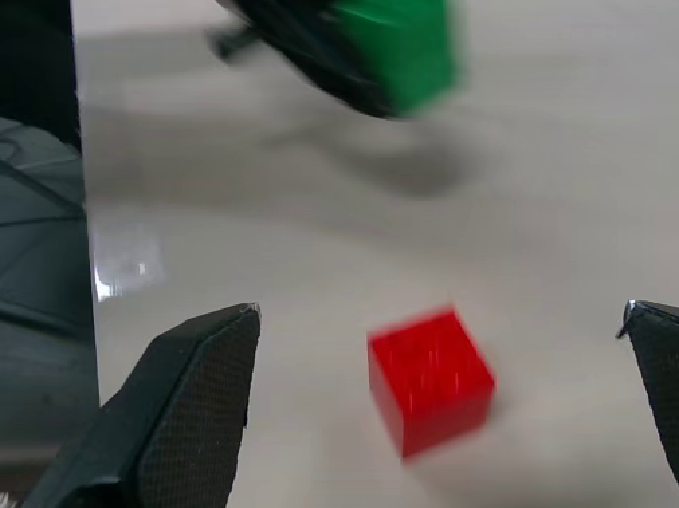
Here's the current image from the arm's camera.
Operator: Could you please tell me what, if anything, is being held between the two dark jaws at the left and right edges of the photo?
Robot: Nothing is being held between those two jaws, which are open wide.
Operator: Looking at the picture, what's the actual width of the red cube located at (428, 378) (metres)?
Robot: 0.039 m.
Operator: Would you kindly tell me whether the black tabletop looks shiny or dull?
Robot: The tabletop is actually a pale whitish colour rather than black, and it looks somewhat shiny.
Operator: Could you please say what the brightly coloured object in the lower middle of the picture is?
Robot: It is a red cube resting on the pale surface.
